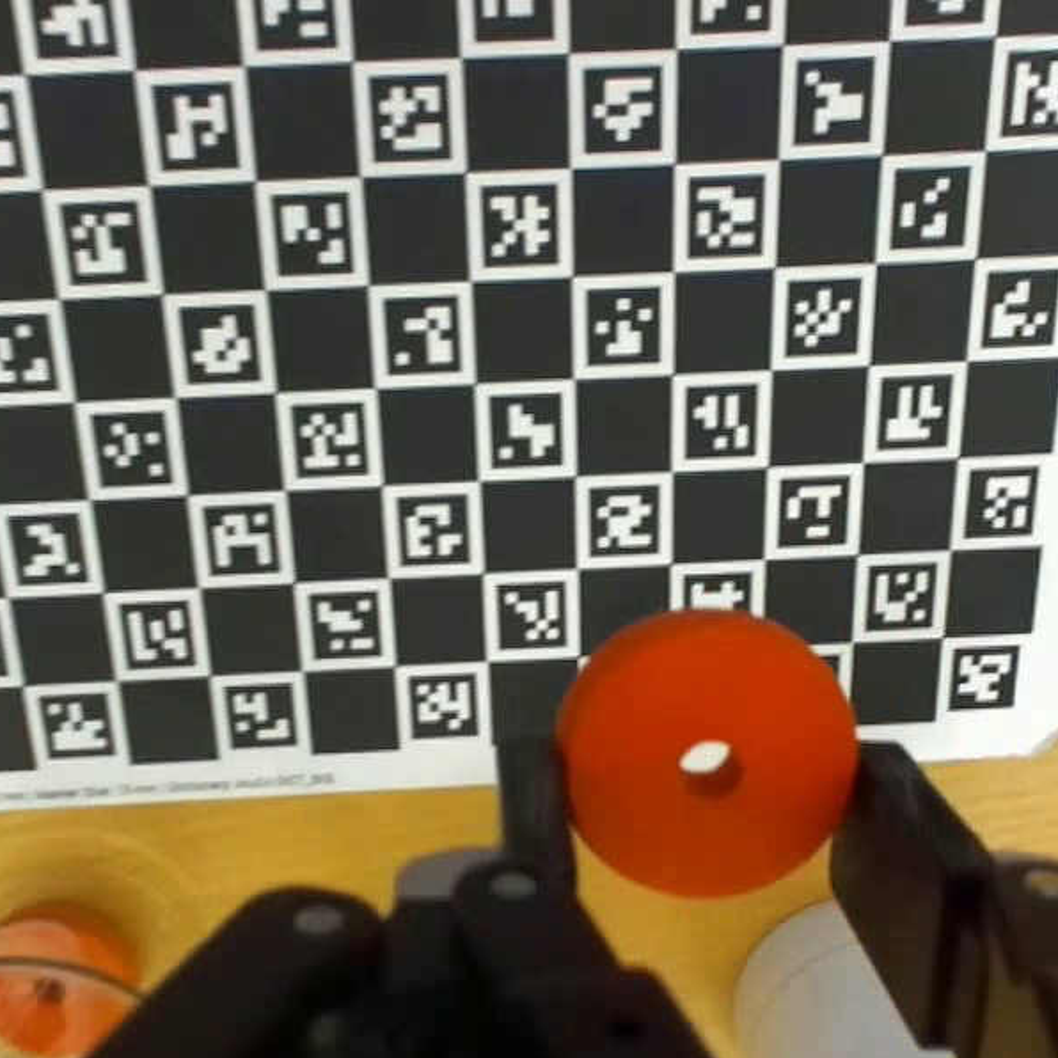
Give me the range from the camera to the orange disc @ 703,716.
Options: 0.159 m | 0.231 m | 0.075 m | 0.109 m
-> 0.159 m
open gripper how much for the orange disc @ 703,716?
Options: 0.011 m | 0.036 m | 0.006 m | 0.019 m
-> 0.036 m
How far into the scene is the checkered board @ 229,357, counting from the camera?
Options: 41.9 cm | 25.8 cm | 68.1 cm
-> 25.8 cm
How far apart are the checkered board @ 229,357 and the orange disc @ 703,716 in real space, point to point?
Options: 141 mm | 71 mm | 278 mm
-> 141 mm
